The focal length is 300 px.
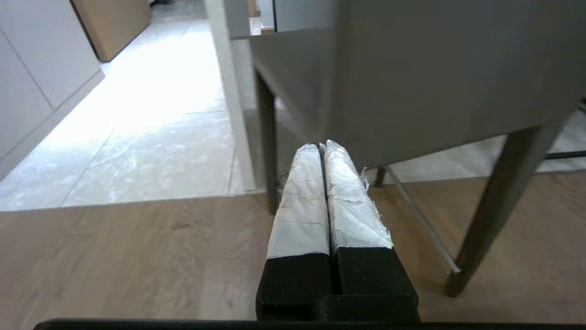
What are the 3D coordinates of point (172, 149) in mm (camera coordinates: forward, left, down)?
(1309, 527, -85)

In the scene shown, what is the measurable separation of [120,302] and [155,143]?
2.408ft

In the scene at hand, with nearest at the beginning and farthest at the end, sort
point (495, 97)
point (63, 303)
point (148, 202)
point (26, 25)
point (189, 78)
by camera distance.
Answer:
point (495, 97), point (63, 303), point (148, 202), point (26, 25), point (189, 78)

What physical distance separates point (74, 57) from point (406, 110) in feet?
6.548

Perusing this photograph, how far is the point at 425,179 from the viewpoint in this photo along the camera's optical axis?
44.00 inches

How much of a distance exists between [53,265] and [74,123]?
0.900m

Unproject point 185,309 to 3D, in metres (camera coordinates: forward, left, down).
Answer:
(0.783, 0.283, 0.370)

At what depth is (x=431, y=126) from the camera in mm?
348

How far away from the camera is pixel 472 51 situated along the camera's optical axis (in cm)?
29.4

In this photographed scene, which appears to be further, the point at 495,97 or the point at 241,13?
the point at 241,13

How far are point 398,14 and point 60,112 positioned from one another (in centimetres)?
183.2

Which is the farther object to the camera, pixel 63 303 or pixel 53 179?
pixel 53 179

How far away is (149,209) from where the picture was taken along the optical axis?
3.444 feet

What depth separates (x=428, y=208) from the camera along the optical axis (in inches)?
39.99

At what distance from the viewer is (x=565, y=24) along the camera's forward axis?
309 millimetres

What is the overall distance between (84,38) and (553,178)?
245.0cm

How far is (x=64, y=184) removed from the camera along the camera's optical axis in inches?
46.00

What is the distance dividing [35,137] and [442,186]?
1773 mm

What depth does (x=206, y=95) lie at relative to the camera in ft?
5.497

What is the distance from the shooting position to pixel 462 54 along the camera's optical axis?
11.53 inches

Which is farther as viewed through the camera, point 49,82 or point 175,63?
point 175,63

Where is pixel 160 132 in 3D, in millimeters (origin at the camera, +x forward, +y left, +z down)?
(1414, 631, -173)

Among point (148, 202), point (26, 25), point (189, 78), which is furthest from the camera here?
point (189, 78)
